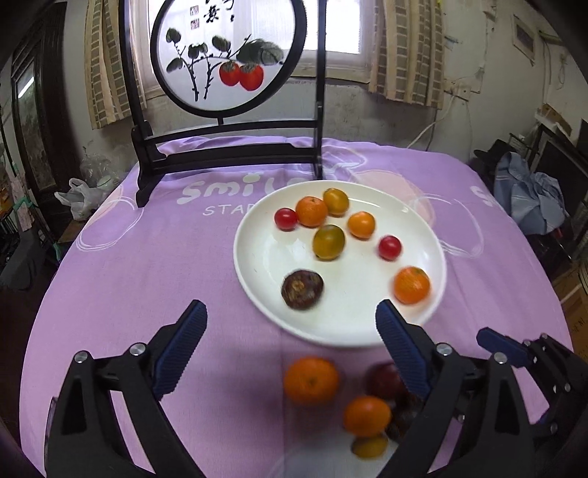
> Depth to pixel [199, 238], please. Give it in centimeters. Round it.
Around 30 cm.
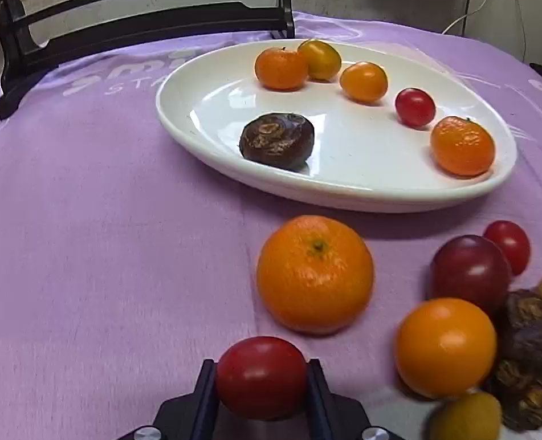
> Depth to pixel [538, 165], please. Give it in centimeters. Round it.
Around 23 cm.
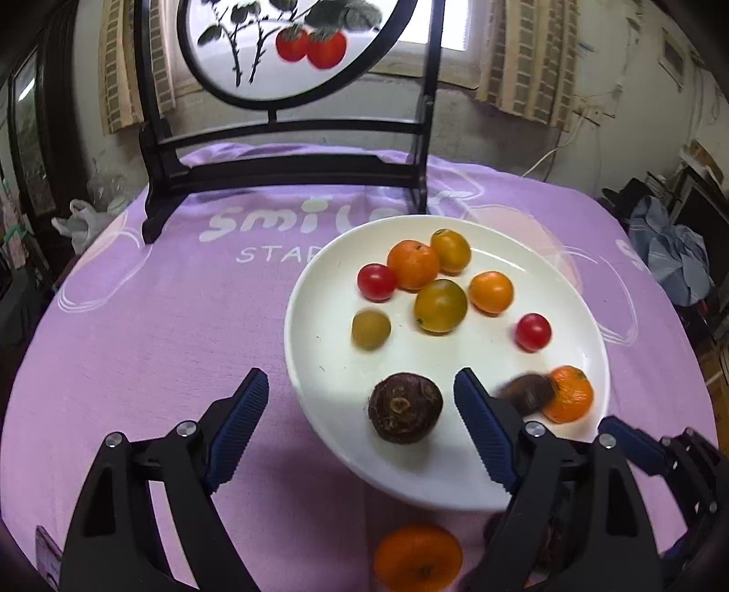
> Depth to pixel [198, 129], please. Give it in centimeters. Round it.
Around 75 cm.
